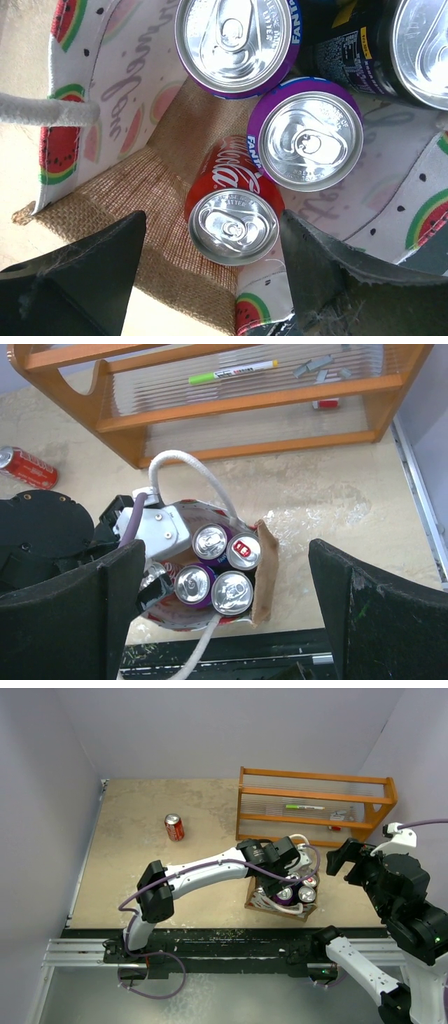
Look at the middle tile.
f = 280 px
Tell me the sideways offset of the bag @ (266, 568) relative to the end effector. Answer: Right: 5.2 centimetres
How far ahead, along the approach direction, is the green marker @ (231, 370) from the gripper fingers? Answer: 36.1 centimetres
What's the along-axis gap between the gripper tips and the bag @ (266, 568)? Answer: 9.7 centimetres
